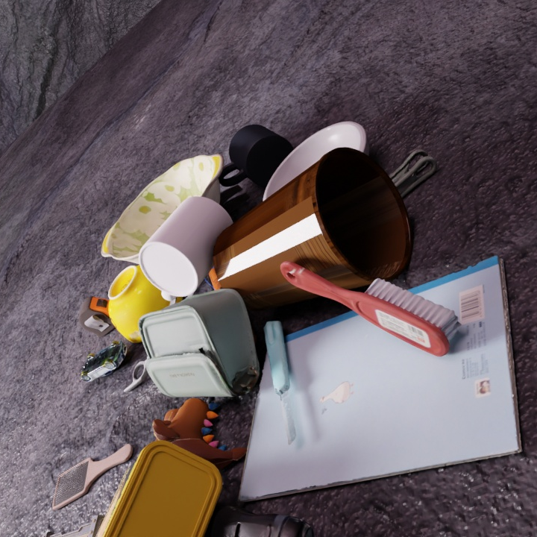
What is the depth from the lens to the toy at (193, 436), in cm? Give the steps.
Edge pixels: (154, 420), (241, 459)
Real span across the view: about 9.6 cm
Apparent span = sqrt((241 - 154)^2 + (459 - 420)^2) = 95 px
Focal length: about 680 px
Depth = focal length * real span / apparent span = 680 * 9.6 / 95 = 68.7 cm
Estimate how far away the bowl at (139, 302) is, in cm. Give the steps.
Edge pixels: (123, 269), (163, 308)
Real span across the view: about 7.8 cm
Apparent span = sqrt((163 - 123)^2 + (308 - 269)^2) = 56 px
Depth = focal length * real span / apparent span = 680 * 7.8 / 56 = 94.7 cm
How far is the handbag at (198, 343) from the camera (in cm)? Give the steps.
Edge pixels: (142, 342), (254, 342)
Real span across the view: about 11.9 cm
Apparent span = 254 - 142 = 112 px
Depth = focal length * real span / apparent span = 680 * 11.9 / 112 = 72.2 cm
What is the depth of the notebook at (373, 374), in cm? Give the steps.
Edge pixels: (254, 407), (512, 358)
Real span across the view: about 22.5 cm
Apparent span = sqrt((512 - 254)^2 + (407 - 358)^2) = 263 px
Depth = focal length * real span / apparent span = 680 * 22.5 / 263 = 58.2 cm
